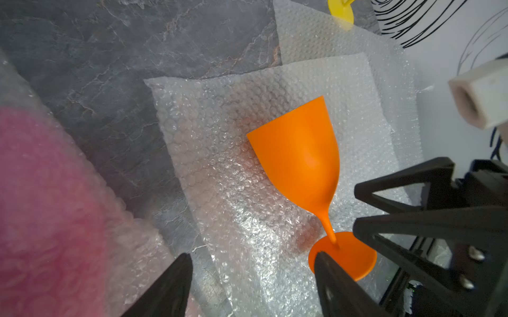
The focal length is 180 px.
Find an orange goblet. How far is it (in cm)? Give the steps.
Location: (299, 156)
Edge pixels: (284, 114), (362, 278)
Apparent span = √((362 - 284)² + (278 - 114)²) = 182 px
True span ≈ 16.5 cm
Distance from the camera = focal length × true span / apparent span = 180 × 16.5 / 182 = 16.3 cm
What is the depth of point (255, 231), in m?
0.196
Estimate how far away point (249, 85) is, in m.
0.213
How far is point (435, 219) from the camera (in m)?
0.118
